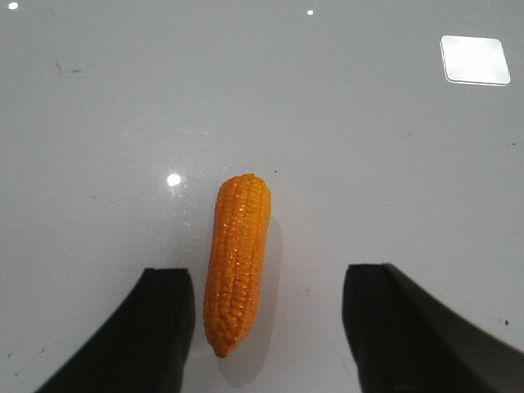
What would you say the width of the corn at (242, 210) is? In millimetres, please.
38 millimetres
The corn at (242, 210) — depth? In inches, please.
11.9 inches
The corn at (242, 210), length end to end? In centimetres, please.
13.4 centimetres
